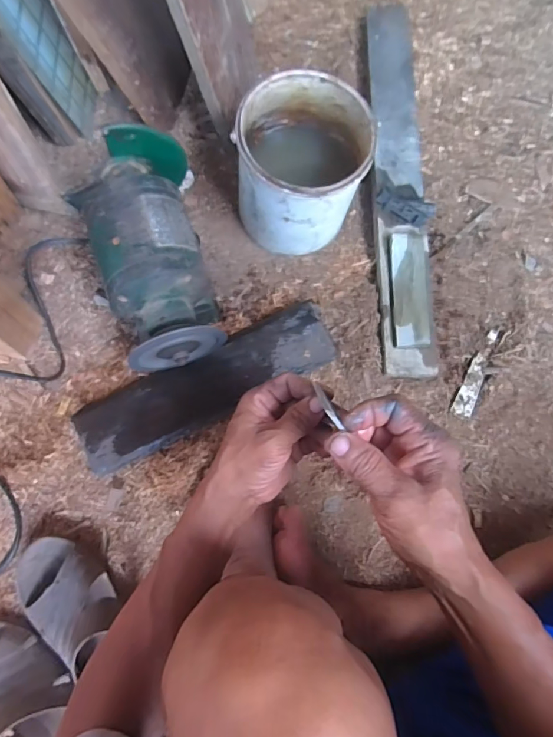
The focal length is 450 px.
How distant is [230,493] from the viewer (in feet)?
1.28

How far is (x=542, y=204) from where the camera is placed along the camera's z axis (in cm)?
77.1

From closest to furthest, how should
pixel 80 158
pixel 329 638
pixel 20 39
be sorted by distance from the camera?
pixel 329 638, pixel 20 39, pixel 80 158

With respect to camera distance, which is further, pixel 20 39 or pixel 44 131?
pixel 44 131

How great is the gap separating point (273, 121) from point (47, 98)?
0.35 meters

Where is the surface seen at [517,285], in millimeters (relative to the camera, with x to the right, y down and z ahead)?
(389, -134, 727)

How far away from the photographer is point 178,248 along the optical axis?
530 mm

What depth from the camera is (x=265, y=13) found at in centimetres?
83.4

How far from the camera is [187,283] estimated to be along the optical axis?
1.777ft

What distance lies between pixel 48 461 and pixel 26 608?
19.1 centimetres

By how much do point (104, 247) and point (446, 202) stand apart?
0.56 metres

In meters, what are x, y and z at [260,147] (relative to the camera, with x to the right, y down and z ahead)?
(-0.025, -0.338, 0.689)

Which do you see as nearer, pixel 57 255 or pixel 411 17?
pixel 57 255

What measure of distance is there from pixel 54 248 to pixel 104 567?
19.04 inches

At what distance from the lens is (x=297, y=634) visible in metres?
0.23

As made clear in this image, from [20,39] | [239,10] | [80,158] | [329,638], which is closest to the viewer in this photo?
[329,638]

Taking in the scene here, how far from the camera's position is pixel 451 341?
707 mm

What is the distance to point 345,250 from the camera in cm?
73.5

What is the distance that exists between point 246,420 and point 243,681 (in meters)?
0.22

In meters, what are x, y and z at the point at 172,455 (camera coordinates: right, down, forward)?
(-0.148, 0.124, 0.641)

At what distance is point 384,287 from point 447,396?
19.0 cm

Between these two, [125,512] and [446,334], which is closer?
[125,512]

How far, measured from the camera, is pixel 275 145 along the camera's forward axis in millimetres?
689
